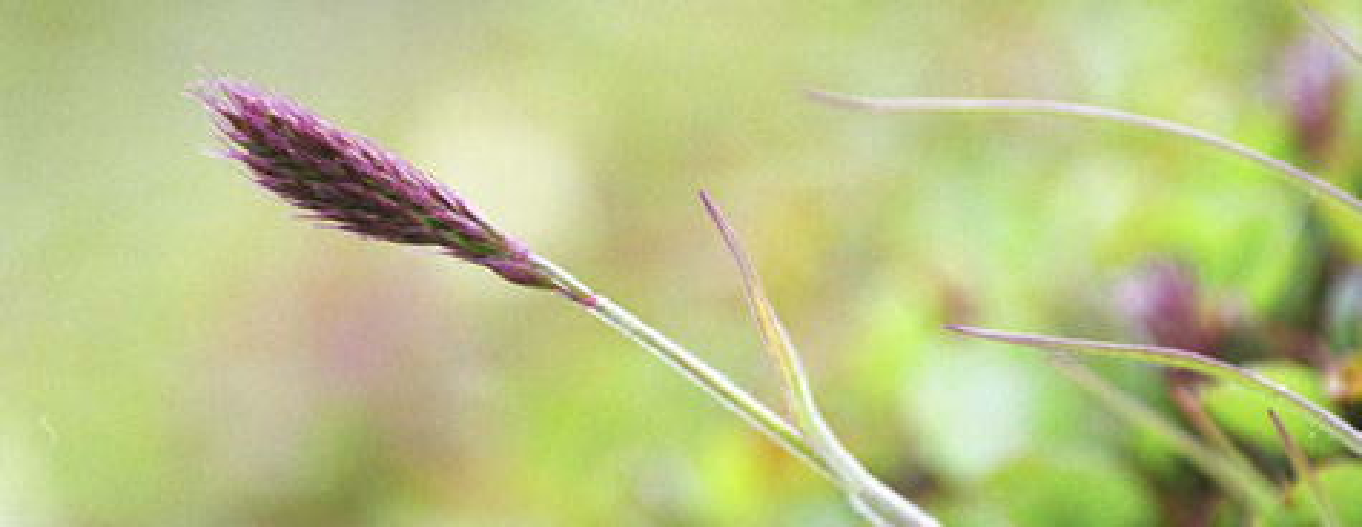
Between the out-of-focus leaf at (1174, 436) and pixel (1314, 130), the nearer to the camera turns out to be the out-of-focus leaf at (1174, 436).
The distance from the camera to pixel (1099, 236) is 273 mm.
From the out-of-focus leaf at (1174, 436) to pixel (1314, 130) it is 58 mm.
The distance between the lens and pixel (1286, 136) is 257 mm.
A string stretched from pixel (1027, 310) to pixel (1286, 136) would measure 32 mm.
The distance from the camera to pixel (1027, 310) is 262 mm.
